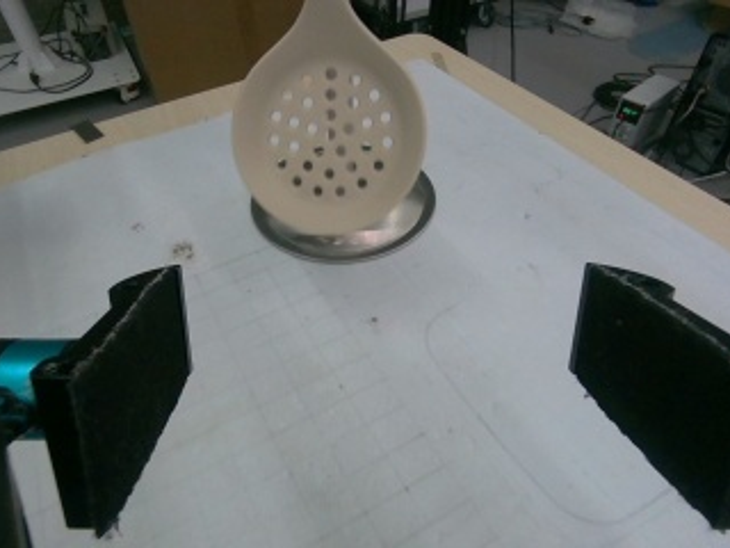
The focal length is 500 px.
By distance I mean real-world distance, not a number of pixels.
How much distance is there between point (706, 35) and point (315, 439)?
8.730 feet

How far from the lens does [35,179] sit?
0.430 m

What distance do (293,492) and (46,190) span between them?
0.351 m

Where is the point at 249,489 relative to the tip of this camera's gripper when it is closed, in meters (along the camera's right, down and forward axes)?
(-0.059, 0.103, 0.134)

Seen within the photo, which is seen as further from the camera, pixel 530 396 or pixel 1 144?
pixel 1 144

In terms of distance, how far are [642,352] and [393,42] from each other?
66.5cm

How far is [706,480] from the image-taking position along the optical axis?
0.237 ft

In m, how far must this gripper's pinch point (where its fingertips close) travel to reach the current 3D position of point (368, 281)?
0.231

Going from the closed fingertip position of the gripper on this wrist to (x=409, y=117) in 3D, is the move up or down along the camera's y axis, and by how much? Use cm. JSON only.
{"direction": "up", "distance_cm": 9.3}

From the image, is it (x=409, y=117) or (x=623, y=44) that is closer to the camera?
(x=409, y=117)

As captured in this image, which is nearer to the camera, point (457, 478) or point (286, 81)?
point (457, 478)

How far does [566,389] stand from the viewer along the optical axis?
28.8 cm

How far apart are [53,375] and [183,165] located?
1.367 feet

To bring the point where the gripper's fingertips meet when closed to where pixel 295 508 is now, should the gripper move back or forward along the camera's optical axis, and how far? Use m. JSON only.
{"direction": "forward", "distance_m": 0.129}

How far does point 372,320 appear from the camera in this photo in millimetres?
321

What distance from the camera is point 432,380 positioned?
11.49 inches

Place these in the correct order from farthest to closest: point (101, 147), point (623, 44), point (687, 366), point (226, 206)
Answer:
point (623, 44) → point (101, 147) → point (226, 206) → point (687, 366)

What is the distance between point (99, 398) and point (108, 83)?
6.739 feet

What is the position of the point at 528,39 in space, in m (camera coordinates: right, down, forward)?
(0.709, -1.024, 2.215)

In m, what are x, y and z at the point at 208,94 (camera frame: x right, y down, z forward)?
(-0.184, -0.211, 0.569)

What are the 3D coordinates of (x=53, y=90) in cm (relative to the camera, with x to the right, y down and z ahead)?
(-114.4, -67.6, 172.9)

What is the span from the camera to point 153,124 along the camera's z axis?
52.3cm

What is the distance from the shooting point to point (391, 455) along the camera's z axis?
260 millimetres

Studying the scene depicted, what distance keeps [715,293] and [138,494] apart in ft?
1.212

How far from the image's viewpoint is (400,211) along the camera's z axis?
0.386 meters

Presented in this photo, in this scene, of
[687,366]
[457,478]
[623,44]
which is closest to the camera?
[687,366]

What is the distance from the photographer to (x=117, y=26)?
2.070 metres
